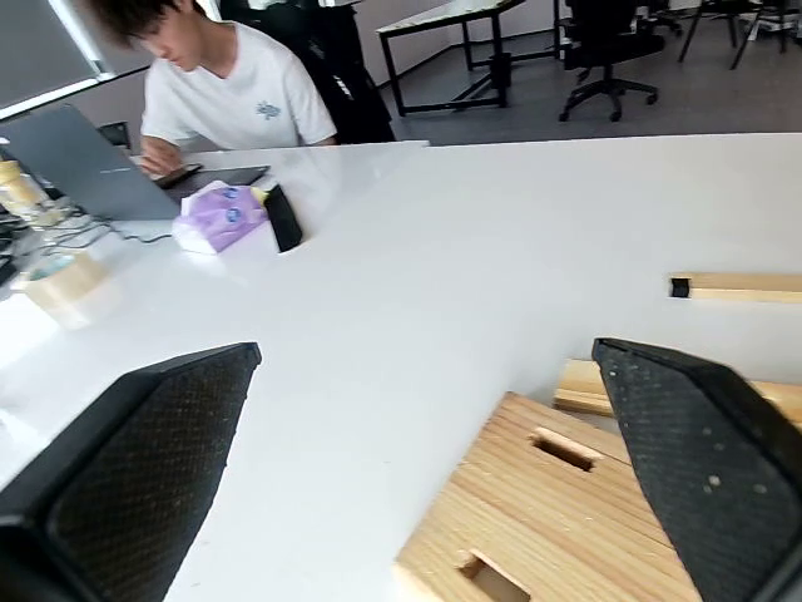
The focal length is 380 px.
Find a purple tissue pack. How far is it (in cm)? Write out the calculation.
Pixel: (221, 212)
Endpoints: (177, 241), (257, 189)
Size in the image = √((257 - 177)² + (241 - 189)²) = 95 px
Actual size ≈ 15.2 cm
Depth = focal length × actual size / size in the image = 380 × 15.2 / 95 = 60.8 cm
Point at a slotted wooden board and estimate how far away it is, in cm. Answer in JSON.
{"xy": [572, 533], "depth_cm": 19.9}
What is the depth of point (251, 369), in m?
0.097
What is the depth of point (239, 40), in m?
0.904
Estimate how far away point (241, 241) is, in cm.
62.9
